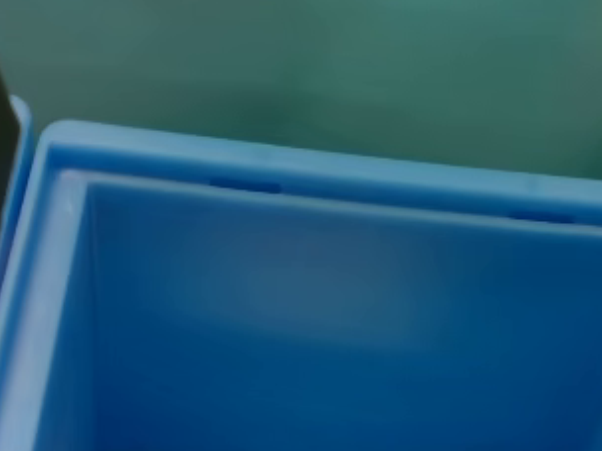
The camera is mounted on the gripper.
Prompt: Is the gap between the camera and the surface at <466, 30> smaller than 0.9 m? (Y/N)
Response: Y

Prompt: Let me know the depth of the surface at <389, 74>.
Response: Around 0.421 m

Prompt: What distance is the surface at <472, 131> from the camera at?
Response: Around 0.440 m

